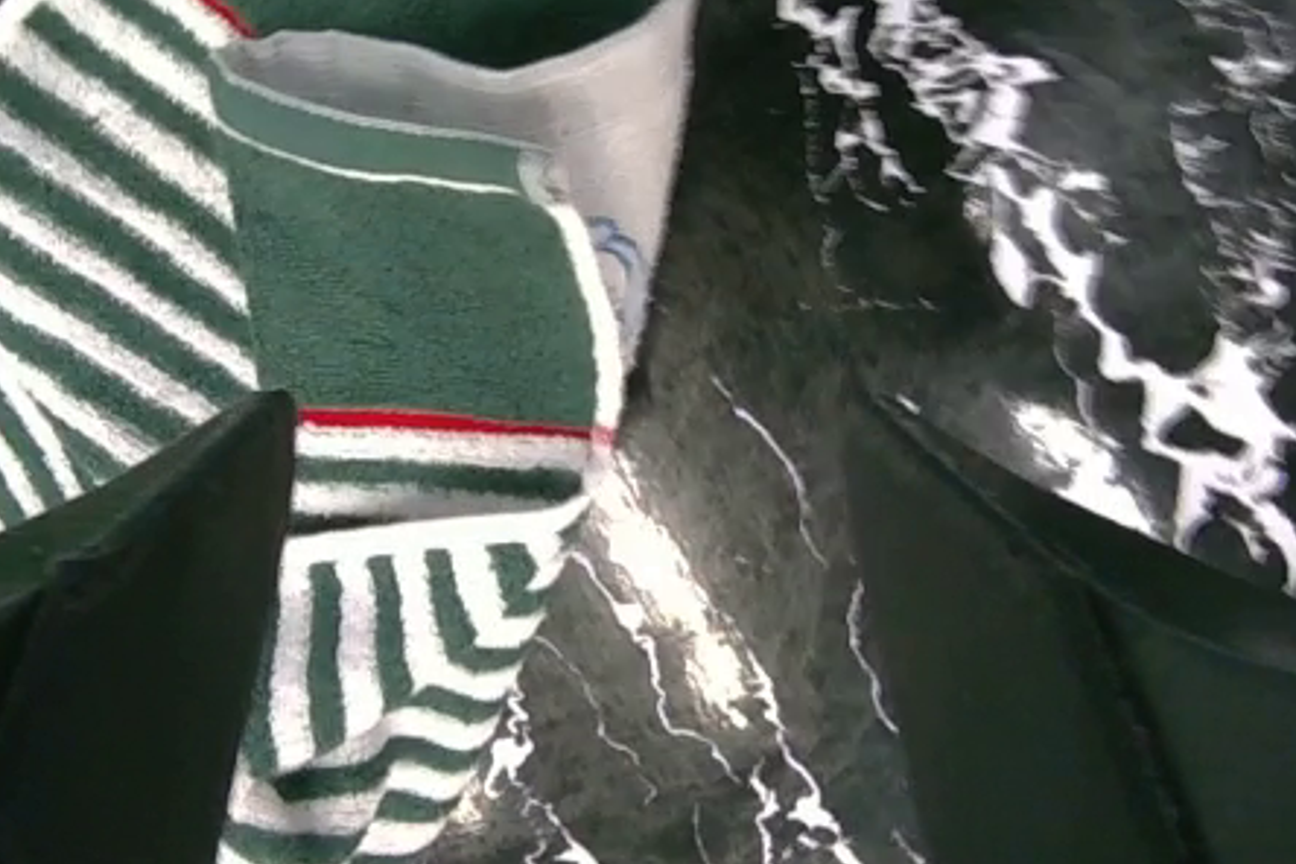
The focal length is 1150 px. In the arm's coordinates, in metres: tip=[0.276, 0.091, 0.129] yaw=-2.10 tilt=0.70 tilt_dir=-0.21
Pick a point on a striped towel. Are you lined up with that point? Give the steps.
Striped towel: pixel (380, 205)
Spot straight below the gripper: (703, 255)
Gap right in the image ≈ -0.062 m
Gap up in the image ≈ 0.015 m
Image right, in the arm's axes = (cos(yaw), sin(yaw)) = (cos(-2.10), sin(-2.10)) = (-0.505, -0.863)
Image up, in the arm's axes = (-sin(yaw), cos(yaw)) = (0.863, -0.505)
Move = gap right × image right + gap up × image up = -0.062 × (-0.505, -0.863) + 0.015 × (0.863, -0.505) = (0.044, 0.046) m
New position = tip + move = (0.276, 0.091) + (0.044, 0.046) = (0.320, 0.137) m
Distance to move = √(0.044² + 0.046²) = 0.064 m
Lined up (within 0.02 m)? 0.064 ≥ 0.02, so no
